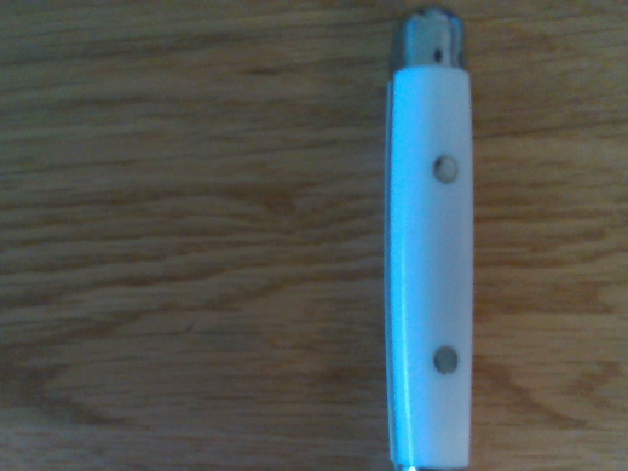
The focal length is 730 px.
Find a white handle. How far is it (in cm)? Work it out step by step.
Position in the image: (430, 118)
Endpoints: (429, 65), (429, 466)
Span in pixels = 466 - 65 = 401 px
True span ≈ 7.2 cm
Depth = focal length × true span / span in pixels = 730 × 7.2 / 401 = 13.1 cm
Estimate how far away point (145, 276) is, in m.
0.15
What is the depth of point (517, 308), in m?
0.15
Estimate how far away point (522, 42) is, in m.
0.15
